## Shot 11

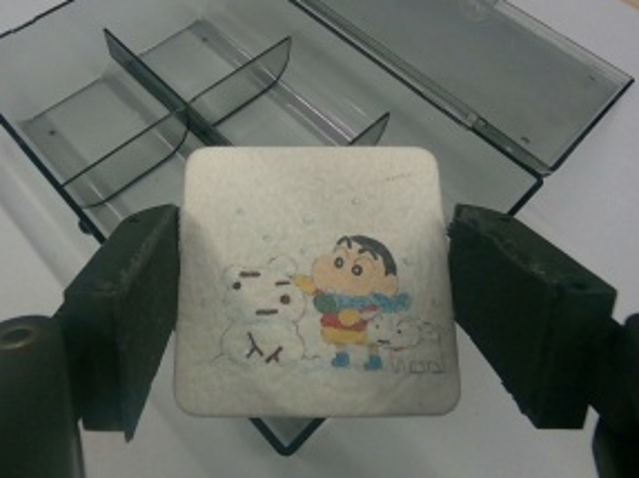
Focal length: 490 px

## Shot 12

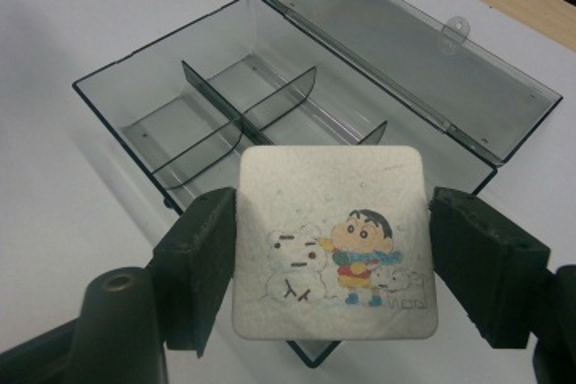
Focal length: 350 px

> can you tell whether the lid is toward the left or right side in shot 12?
Right.
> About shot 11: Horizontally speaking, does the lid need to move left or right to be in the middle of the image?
Left.
